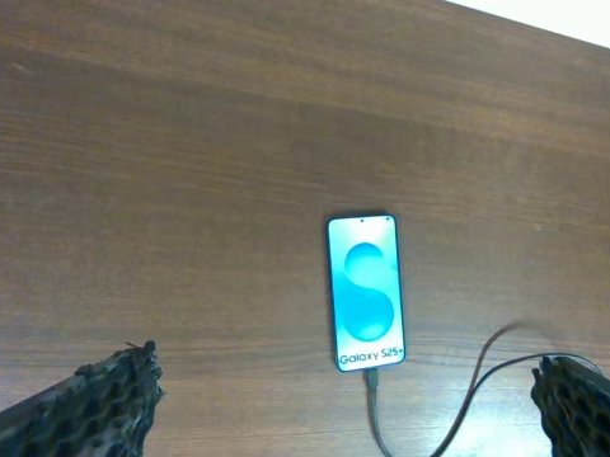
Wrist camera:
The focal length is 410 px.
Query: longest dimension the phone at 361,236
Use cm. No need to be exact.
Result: roughly 16 centimetres
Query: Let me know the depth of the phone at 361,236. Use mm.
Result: roughly 428 millimetres
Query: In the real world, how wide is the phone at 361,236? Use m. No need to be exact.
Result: roughly 0.08 metres
